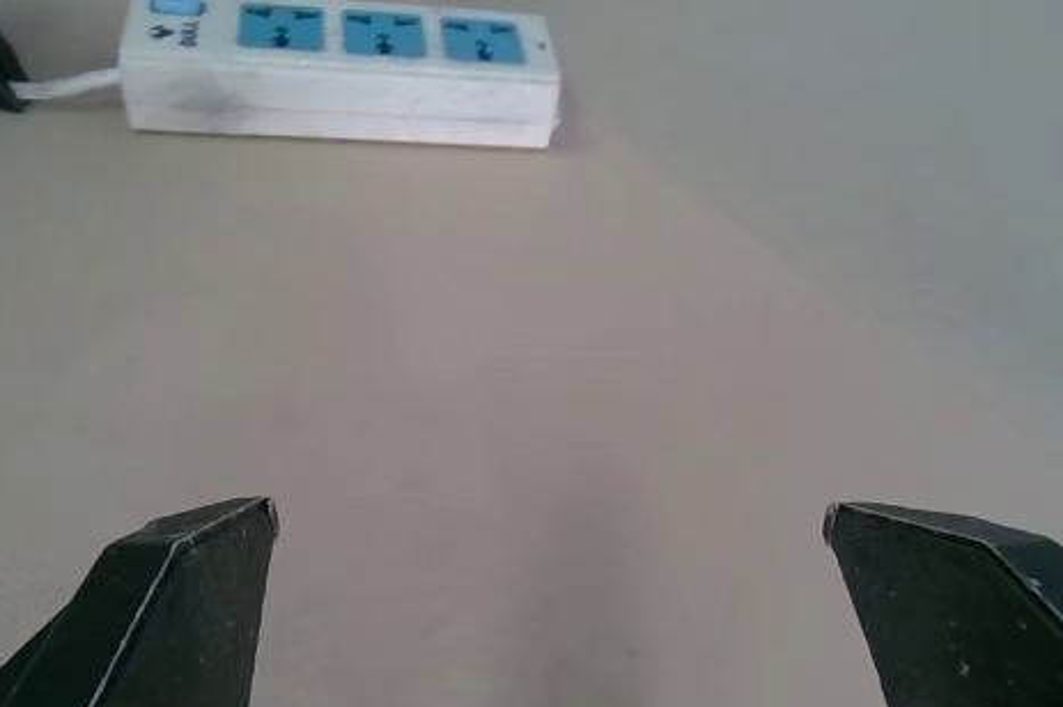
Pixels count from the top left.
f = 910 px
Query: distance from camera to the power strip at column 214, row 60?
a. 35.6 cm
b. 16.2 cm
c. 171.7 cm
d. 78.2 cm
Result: a. 35.6 cm
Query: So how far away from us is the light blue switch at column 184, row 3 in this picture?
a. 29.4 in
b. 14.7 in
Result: b. 14.7 in
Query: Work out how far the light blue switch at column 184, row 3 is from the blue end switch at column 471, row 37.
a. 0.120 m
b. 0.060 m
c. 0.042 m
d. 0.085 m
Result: a. 0.120 m
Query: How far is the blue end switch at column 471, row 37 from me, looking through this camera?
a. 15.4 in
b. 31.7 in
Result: a. 15.4 in
